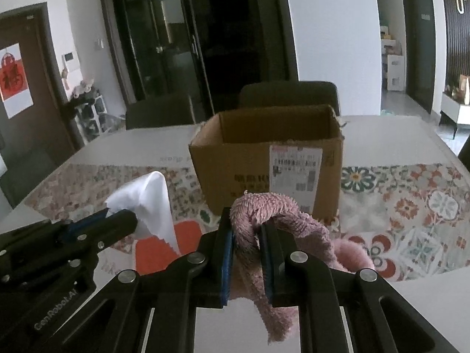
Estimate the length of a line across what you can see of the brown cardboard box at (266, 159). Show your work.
True span ≈ 22.9 cm
Edges: (191, 156), (341, 162)
Span in the image = √((341 - 191)² + (162 - 156)²) = 150 px
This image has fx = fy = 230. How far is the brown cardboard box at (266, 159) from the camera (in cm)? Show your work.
Distance = focal length × true span / span in the image = 230 × 22.9 / 150 = 35.1 cm
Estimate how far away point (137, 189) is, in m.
0.16
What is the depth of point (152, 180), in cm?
16.8
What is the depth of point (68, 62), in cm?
168.1
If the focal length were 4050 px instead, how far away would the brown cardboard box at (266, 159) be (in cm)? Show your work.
Distance = focal length × true span / span in the image = 4050 × 22.9 / 150 = 618.3 cm
